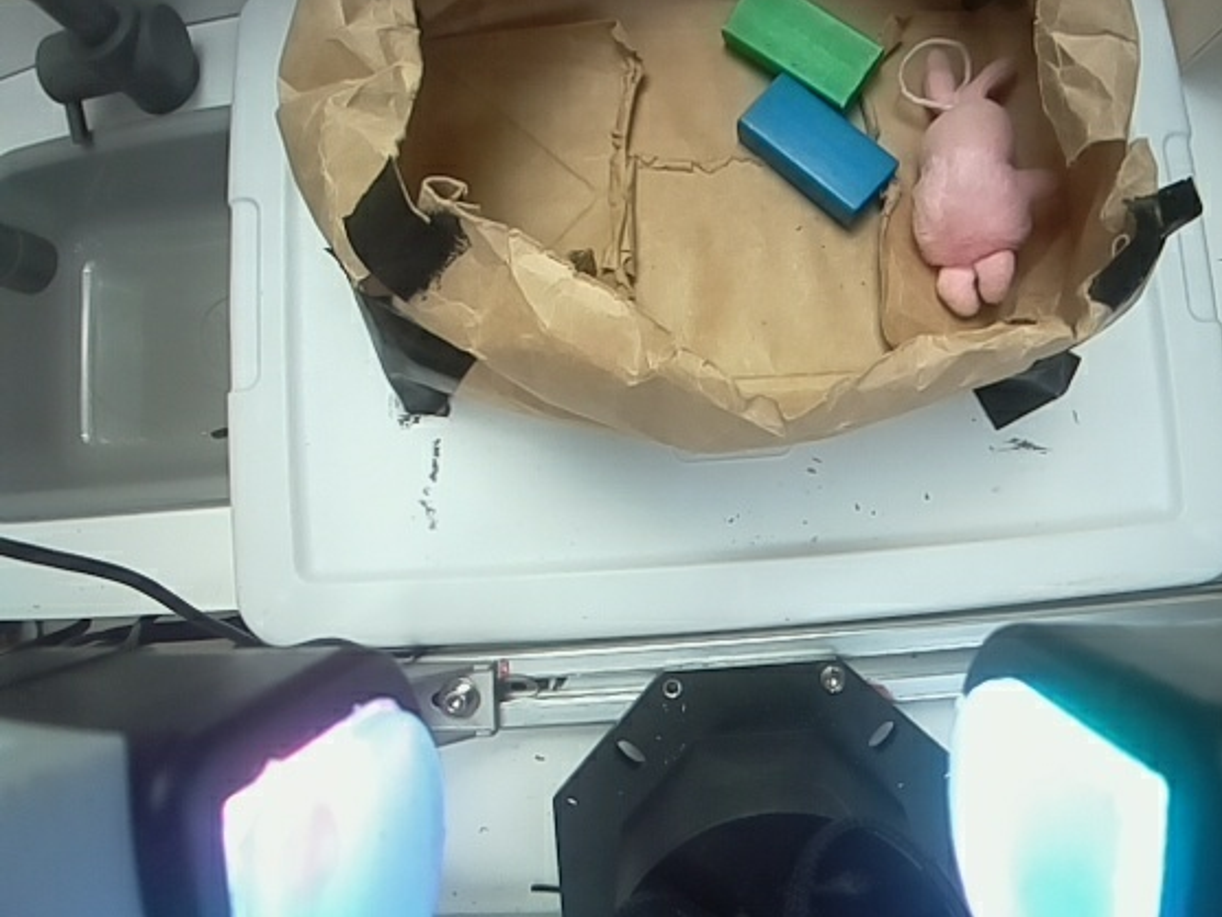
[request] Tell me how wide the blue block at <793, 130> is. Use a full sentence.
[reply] A gripper closing on the blue block at <793, 130> needs an opening of about 33 millimetres.
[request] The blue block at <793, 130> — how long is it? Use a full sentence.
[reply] In the real world, the longest dimension of the blue block at <793, 130> is about 61 millimetres.
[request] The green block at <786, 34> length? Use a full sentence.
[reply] The maximum extent of the green block at <786, 34> is roughly 61 millimetres.
